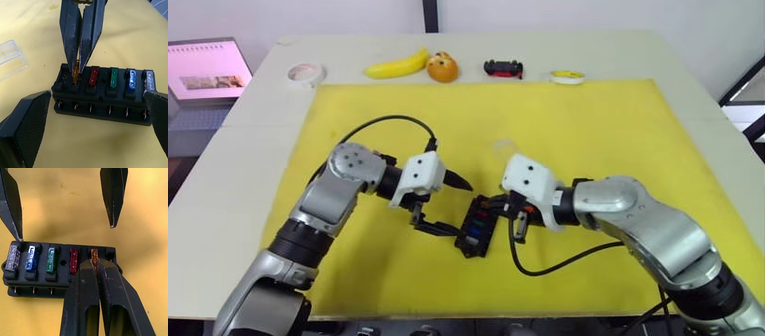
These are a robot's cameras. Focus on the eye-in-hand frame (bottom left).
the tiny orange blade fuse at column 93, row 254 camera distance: 110 mm
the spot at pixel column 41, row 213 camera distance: 158 mm
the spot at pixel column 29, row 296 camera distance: 110 mm
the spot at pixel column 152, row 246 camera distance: 154 mm
